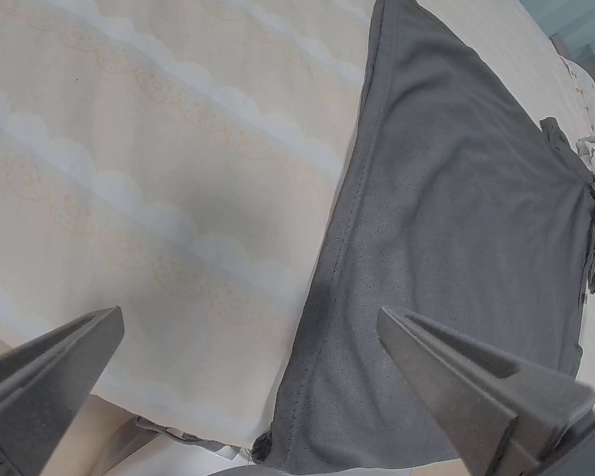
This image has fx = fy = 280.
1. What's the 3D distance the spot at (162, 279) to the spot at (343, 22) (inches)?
9.1in.
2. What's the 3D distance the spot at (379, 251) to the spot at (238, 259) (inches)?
3.4in.
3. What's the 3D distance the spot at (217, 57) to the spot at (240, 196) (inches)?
3.4in.
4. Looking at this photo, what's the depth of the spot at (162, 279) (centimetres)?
11.7cm.
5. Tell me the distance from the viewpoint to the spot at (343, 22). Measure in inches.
7.4in.
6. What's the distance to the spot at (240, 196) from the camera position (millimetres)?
138mm.
